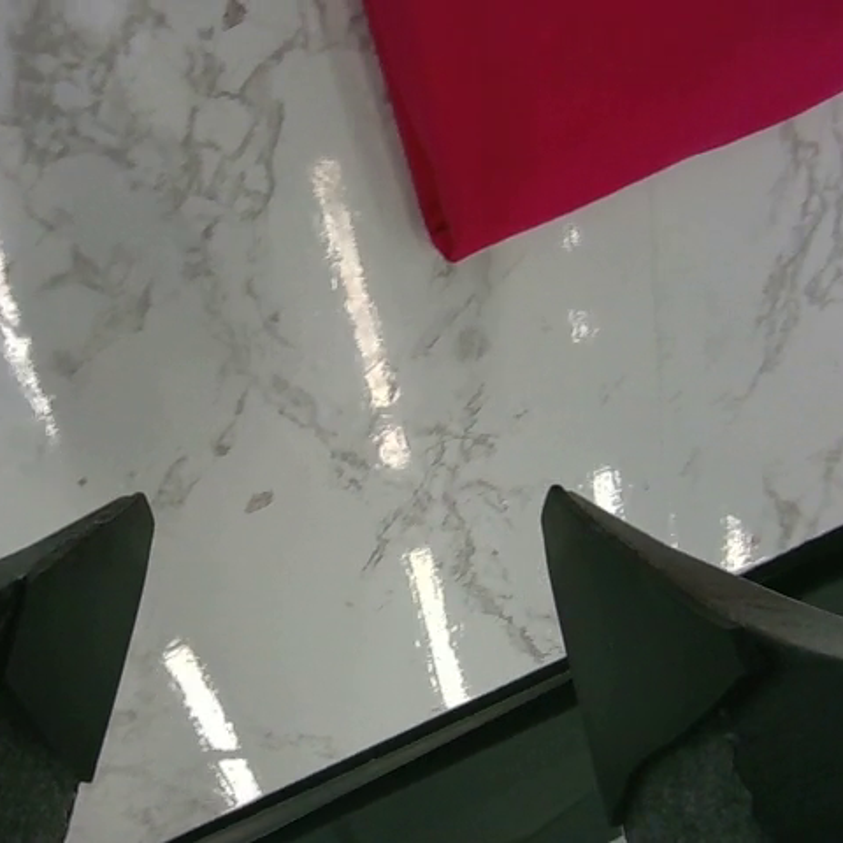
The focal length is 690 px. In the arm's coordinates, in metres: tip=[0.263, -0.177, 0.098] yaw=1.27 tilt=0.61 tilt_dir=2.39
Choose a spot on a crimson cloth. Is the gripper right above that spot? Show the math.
Crimson cloth: at (538, 106)
Going straight down, the gripper lands at: (268, 395)
Gap right in the picture ≈ 0.079 m
Gap up in the picture ≈ 0.088 m
Picture right, in the arm's axes = (cos(yaw), sin(yaw)) = (cos(1.27), sin(1.27)) = (0.296, 0.955)
Picture up, in the arm's axes = (-sin(yaw), cos(yaw)) = (-0.955, 0.296)
Move = gap right · picture right + gap up · picture up = 0.079 · (0.296, 0.955) + 0.088 · (-0.955, 0.296) = (-0.061, 0.101) m
Goal = tip + move = (0.263, -0.177) + (-0.061, 0.101) = (0.202, -0.076) m
Length of the move = √((-0.061)² + 0.101²) = 0.118 m
Lined up (within 0.02 m)? 0.118 ≥ 0.02, so no
